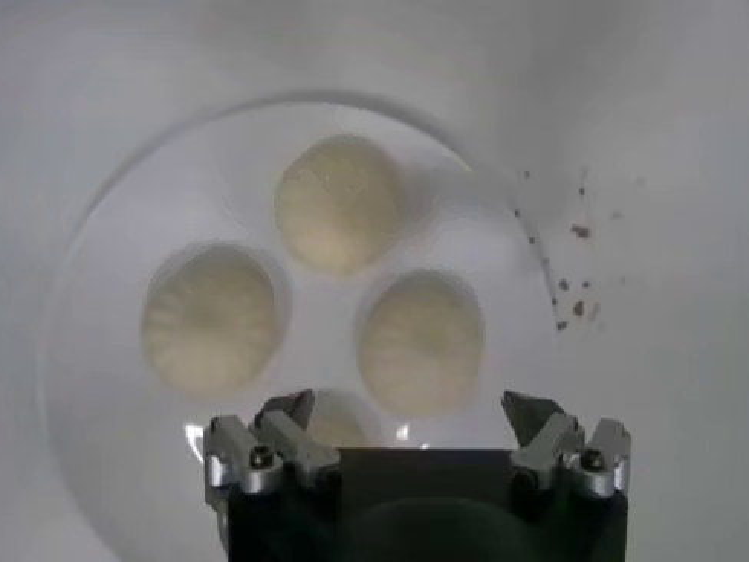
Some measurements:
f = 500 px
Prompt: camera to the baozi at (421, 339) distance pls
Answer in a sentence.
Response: The range from the camera to the baozi at (421, 339) is 32.9 cm.

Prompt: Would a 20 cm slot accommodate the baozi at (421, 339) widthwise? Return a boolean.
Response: True

